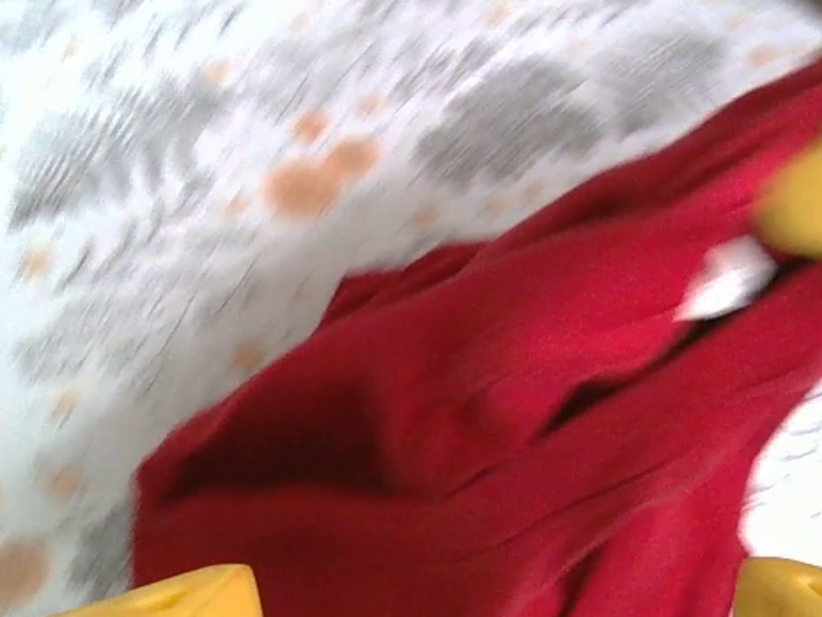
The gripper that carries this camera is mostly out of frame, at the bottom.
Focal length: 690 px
Distance from the fingertips to the red cloth @ (x=479, y=490): 0.07 metres.
